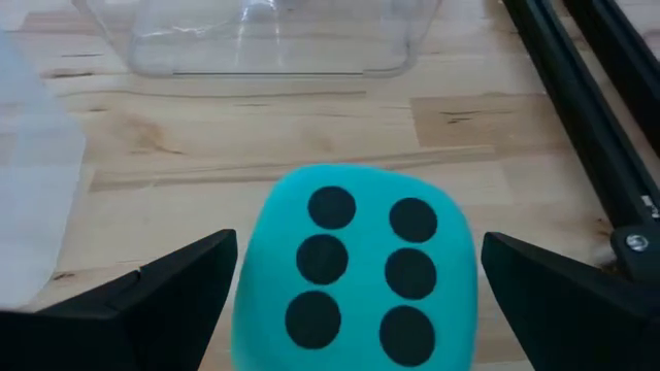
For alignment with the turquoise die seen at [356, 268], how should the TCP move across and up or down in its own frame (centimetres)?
0.2 cm left; 0.3 cm down
